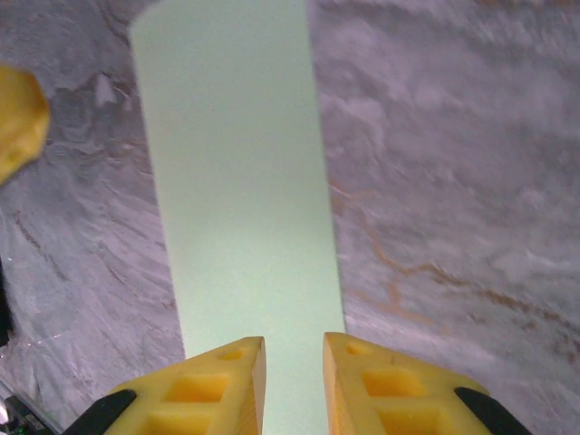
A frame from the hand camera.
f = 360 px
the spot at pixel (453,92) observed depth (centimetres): 9.3
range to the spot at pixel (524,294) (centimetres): 9.1
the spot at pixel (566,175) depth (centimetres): 8.2
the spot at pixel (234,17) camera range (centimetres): 13.5
